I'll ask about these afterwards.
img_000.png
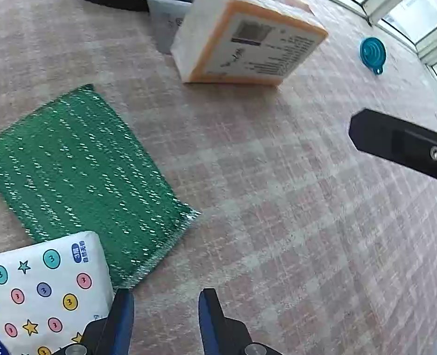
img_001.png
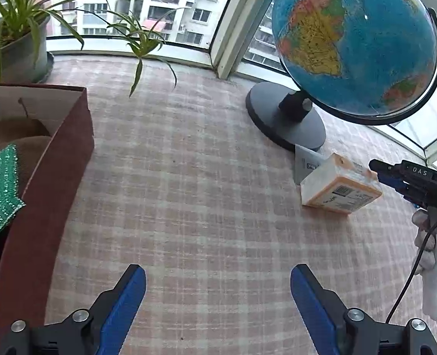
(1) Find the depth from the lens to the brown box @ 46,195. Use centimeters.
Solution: approximately 17 cm
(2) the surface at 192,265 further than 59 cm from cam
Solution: no
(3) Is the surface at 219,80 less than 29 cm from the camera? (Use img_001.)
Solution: no
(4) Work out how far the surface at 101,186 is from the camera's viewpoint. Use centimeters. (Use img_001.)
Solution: approximately 26 cm
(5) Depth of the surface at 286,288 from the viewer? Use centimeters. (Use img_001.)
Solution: approximately 27 cm
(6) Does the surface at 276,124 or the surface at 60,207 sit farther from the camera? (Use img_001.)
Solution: the surface at 276,124
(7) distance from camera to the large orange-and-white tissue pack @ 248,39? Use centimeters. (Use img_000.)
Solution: approximately 19 cm
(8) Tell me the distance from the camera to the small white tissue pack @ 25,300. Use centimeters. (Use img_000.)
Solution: approximately 9 cm
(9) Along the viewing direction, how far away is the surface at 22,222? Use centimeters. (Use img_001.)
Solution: approximately 13 cm
